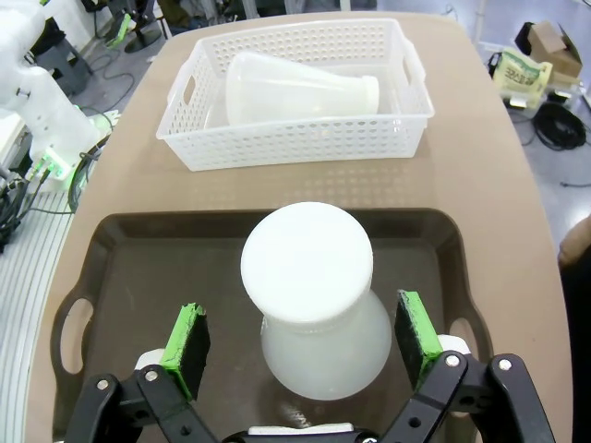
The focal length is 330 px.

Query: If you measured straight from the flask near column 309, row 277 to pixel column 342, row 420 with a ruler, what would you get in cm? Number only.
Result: 18.4
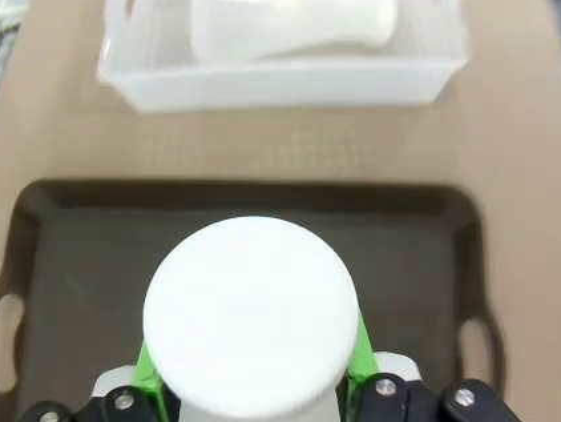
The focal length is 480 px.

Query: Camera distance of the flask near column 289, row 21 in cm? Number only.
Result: 37.7
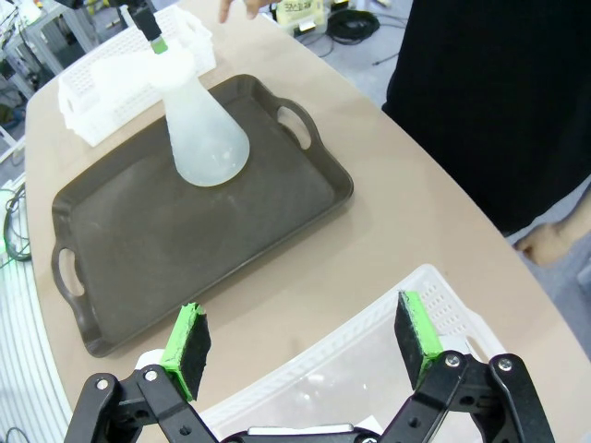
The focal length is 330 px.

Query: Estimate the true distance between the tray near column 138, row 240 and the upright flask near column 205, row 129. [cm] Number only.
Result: 17.8
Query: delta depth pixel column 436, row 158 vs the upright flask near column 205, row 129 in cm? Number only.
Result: 14.5
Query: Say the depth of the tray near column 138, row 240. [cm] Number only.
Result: 41.6
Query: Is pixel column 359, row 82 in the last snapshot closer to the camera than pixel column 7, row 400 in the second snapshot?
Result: No
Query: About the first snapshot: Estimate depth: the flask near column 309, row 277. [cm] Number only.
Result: 12.0
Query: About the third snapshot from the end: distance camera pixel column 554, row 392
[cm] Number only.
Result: 21.3
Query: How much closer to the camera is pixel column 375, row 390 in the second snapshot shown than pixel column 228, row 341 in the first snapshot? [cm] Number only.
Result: 18.1
